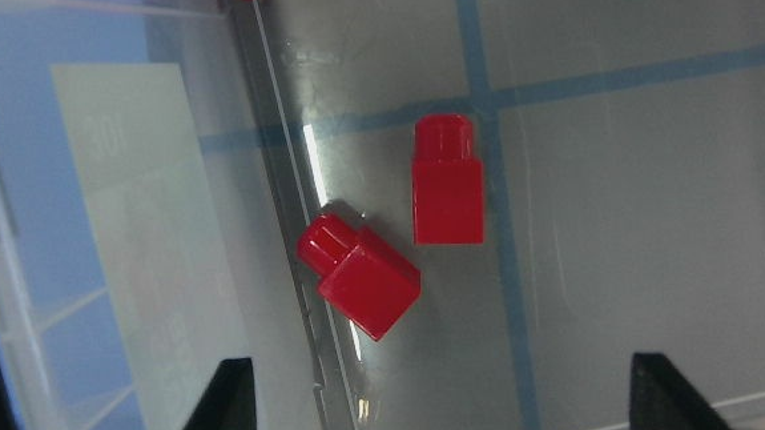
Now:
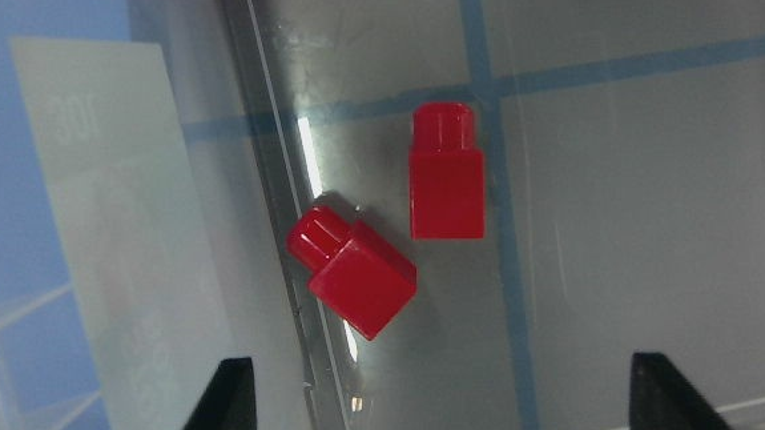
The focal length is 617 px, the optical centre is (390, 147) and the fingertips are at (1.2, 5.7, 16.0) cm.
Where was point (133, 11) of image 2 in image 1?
[152, 33]
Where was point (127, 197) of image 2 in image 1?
[152, 208]
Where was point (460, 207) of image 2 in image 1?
[460, 214]
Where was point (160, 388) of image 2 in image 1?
[184, 385]
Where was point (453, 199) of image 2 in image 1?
[453, 206]
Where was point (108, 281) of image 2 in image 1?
[138, 285]
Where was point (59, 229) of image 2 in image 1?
[95, 238]
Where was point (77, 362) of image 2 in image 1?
[115, 359]
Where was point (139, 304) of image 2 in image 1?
[164, 306]
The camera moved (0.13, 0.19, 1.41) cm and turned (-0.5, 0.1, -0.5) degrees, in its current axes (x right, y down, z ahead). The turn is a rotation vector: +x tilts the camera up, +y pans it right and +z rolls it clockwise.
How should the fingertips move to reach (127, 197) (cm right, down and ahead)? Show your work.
Same point in image 1: (152, 208)
Lens distortion: small
With the camera's turn undone = (152, 208) rotated by (0.5, -0.1, 0.5) degrees = (150, 201)
Disparity in x = 150 − 127 = 23 px
Pixels from centre = 150 − 390 = -240 px
Depth = (focal length × move right − pixels from centre × move ahead) / disparity = (617 × 0.13 − (-240) × 1.41) / 23 = (80.21 − (-338.4)) / 23 = 418.61 / 23 = 18.2 cm
Right of the camera = (x − centre x) × depth / focal length = (127 − 390) × 18.2 / 617 = -7.8 cm
Down from the camera = (y − centre y) × depth / focal length = (197 − 147) × 18.2 / 617 = 1.5 cm
Offset = (right, down, depth) − fingertips = (-7.8, 1.5, 18.2) − (1.2, 5.7, 16.0) = (-9.0, -4.2, 2.2) cm
Would closing now pinch that exact spot? no
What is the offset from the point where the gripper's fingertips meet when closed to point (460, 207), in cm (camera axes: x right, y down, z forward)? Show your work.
Same point in image 1: (460, 214)
Lens distortion: small
With the camera's turn undone = (460, 214) rotated by (0.5, -0.1, 0.5) degrees = (458, 209)
Disparity in x = 458 − 460 = -2 px, too small to triangulate
Estimated depth ≈ 25.6 cm
Right of the camera = (x − centre x) × depth / focal length = (460 − 390) × 25.6 / 617 = 2.9 cm
Down from the camera = (y − centre y) × depth / focal length = (207 − 147) × 25.6 / 617 = 2.5 cm
Offset = (right, down, depth) − fingertips = (2.9, 2.5, 25.6) − (1.2, 5.7, 16.0) = (1.7, -3.2, 9.6) cm
Would closing now pinch that exact spot? no
